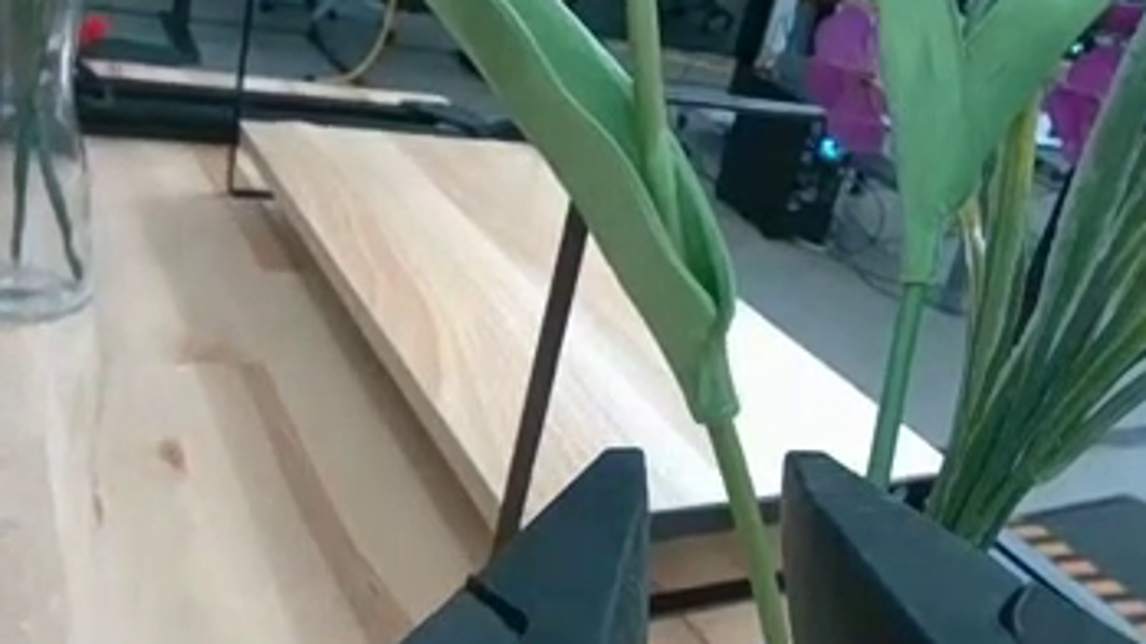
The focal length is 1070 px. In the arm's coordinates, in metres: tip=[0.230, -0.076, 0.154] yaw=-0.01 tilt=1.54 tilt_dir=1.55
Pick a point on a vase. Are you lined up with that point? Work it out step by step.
Vase: at (21, 156)
Going straight down, the gripper lands: below the picture
Gap right in the picture ≈ -0.239 m
Gap up in the picture ≈ 0.314 m
Picture right, in the arm's axes = (cos(yaw), sin(yaw)) = (cos(-0.01), sin(-0.01)) = (1.000, -0.010)
Picture up, in the arm's axes = (-sin(yaw), cos(yaw)) = (0.010, 1.000)
Move = gap right × picture right + gap up × picture up = -0.239 × (1.000, -0.010) + 0.314 × (0.010, 1.000) = (-0.236, 0.316) m
New position = tip + move = (0.230, -0.076) + (-0.236, 0.316) = (-0.006, 0.240) m
Distance to move = √((-0.236)² + 0.316²) = 0.394 m
Lined up (within 0.02 m)? 0.394 ≥ 0.02, so no
